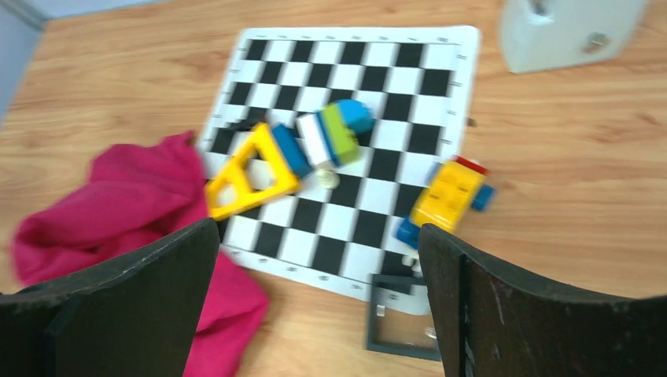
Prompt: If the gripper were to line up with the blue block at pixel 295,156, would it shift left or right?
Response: Left

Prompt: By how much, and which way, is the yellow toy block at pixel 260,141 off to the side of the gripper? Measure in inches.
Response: 3 in left

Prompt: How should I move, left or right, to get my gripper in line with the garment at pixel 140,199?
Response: Left

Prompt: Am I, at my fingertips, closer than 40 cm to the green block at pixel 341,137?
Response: Yes

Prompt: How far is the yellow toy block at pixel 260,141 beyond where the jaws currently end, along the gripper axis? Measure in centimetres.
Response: About 21 cm

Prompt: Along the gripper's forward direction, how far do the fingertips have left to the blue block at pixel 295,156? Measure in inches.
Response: About 7 in

